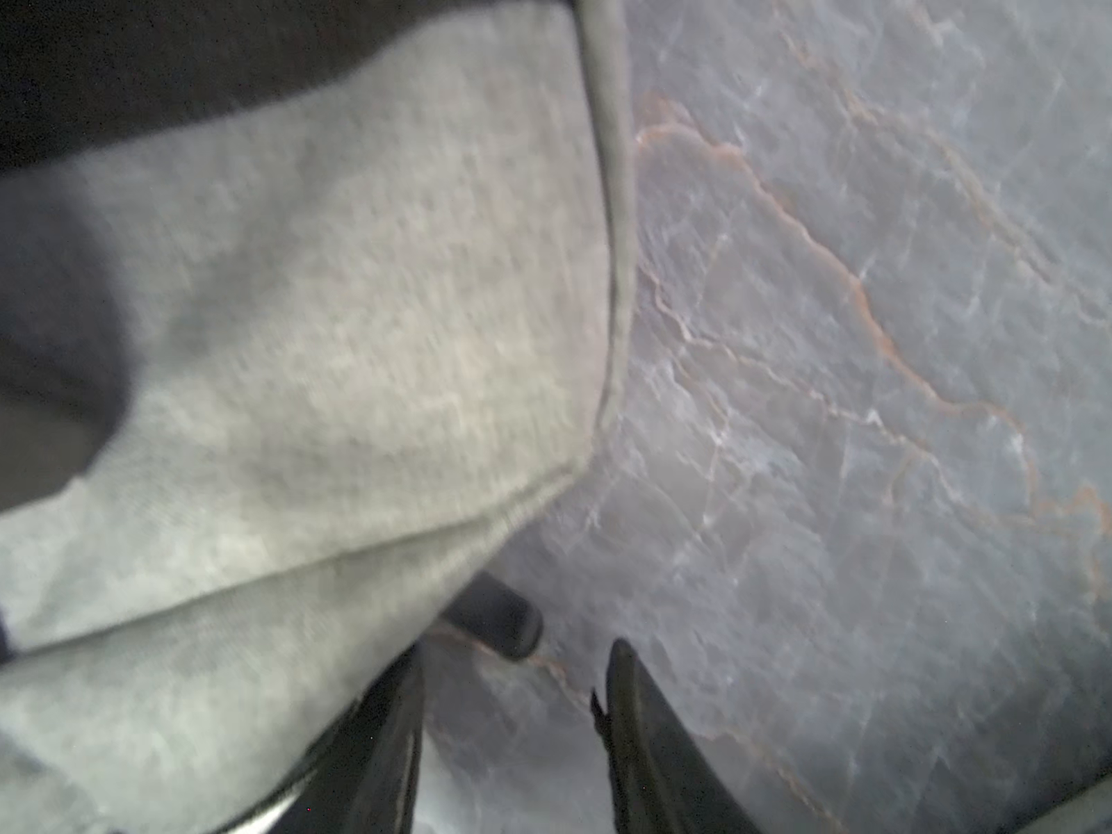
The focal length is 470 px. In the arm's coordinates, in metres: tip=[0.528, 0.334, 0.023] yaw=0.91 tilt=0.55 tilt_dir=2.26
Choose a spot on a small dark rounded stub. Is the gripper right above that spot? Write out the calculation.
Small dark rounded stub: at (493, 613)
Spot straight below the gripper: (501, 668)
Gap right in the image ~ -0.002 m
Gap up in the image ~ 0.011 m
Image right, in the arm's axes = (cos(yaw), sin(yaw)) = (cos(0.91), sin(0.91)) = (0.614, 0.790)
Image up, in the arm's axes = (-sin(yaw), cos(yaw)) = (-0.790, 0.614)
Move = gap right * image right + gap up * image up = -0.002 * (0.614, 0.790) + 0.011 * (-0.790, 0.614) = (-0.010, 0.005) m
Goal = tip + move = (0.528, 0.334) + (-0.010, 0.005) = (0.518, 0.339) m
Length of the move = sqrt((-0.010)**2 + 0.005**2) = 0.011 m
Lined up (within 0.02 m)? 0.011 < 0.02, so yes
